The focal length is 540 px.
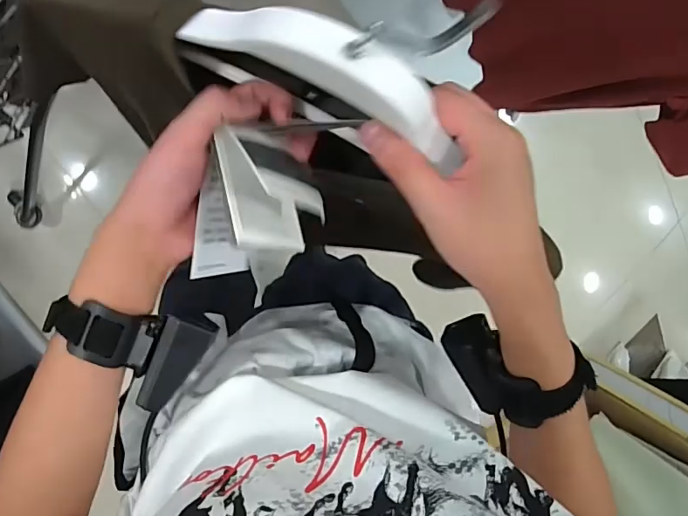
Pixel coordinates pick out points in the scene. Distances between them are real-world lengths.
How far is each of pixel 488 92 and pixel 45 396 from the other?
848 mm

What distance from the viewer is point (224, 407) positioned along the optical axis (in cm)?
32.4

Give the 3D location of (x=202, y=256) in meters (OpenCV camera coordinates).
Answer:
(-0.088, -0.002, 0.328)

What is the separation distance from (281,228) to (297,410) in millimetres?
111

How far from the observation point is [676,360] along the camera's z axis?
6.332 ft

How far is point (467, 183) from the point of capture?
268mm

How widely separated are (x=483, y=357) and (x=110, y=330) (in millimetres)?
234

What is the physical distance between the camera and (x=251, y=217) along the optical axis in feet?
0.968

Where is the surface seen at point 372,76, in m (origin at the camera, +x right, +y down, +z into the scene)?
(0.014, -0.076, 0.218)

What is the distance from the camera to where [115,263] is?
0.288 m

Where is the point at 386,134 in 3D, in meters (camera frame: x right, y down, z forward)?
(0.023, -0.063, 0.268)

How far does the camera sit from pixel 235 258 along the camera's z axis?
0.352 m

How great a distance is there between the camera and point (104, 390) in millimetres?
306

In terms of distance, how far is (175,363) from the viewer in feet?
1.032

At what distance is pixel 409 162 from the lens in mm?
270
